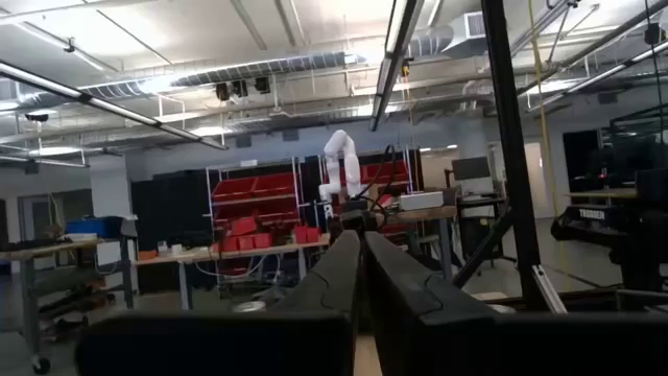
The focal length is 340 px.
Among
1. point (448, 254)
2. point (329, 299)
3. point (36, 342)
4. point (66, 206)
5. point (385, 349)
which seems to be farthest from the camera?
point (66, 206)

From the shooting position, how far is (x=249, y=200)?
442.3cm

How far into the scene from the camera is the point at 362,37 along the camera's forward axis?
3686 mm

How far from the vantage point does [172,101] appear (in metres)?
4.586

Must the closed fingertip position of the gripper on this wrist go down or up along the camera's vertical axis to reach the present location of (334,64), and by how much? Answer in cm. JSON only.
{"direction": "up", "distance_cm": 140.9}

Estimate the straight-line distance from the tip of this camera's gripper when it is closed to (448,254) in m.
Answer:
2.445

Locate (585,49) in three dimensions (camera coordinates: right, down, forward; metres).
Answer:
(3.261, -1.855, 4.380)

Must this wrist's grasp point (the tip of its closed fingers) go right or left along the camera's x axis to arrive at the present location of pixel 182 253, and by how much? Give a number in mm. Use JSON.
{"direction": "left", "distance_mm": 1504}

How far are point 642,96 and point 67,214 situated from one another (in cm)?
849.6

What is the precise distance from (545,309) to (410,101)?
4643 millimetres

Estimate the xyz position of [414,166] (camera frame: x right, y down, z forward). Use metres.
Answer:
(1.123, -0.352, 4.828)

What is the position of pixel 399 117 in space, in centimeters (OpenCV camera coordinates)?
(98.5, -115.1, 528.0)

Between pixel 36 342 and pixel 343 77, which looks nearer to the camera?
pixel 36 342

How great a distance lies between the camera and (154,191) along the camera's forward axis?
4655 mm

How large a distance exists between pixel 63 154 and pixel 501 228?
6138mm

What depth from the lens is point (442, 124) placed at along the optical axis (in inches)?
204.85

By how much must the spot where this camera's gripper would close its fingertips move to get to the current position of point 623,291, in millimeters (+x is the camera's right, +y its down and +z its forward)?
(616, 200, 619)

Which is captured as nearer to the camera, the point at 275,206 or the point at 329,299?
the point at 329,299

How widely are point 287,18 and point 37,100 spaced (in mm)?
2908

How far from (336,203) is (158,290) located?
12.123 ft

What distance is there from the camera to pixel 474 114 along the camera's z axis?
5.209 metres

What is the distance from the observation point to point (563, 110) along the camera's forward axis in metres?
4.943

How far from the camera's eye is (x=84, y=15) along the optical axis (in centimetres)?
293.0

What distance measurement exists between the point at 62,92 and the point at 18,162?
2.251 m

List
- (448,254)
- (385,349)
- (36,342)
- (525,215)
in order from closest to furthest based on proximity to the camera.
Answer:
(385,349) → (525,215) → (448,254) → (36,342)

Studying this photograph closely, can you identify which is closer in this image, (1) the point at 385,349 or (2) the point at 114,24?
(1) the point at 385,349

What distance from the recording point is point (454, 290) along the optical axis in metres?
0.067
